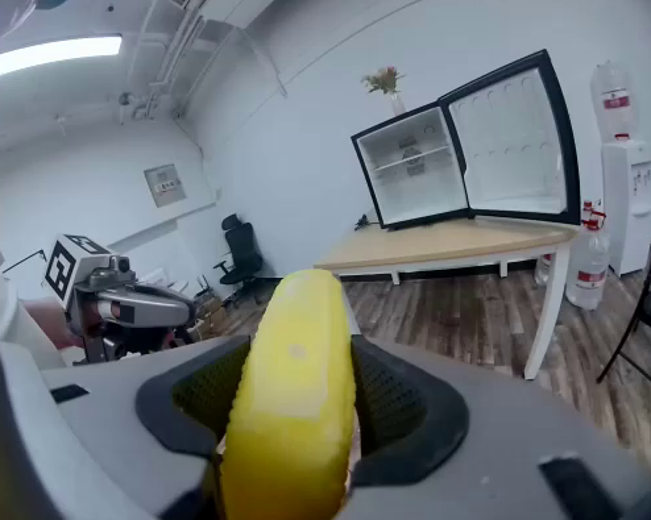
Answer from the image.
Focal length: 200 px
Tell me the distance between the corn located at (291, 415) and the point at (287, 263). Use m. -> 2.462 m
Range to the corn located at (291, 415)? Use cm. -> 7.3 cm
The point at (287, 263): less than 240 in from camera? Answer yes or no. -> Yes
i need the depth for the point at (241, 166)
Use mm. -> 2111 mm
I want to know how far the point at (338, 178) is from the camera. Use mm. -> 1671 mm
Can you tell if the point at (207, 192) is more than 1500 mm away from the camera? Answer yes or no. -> Yes
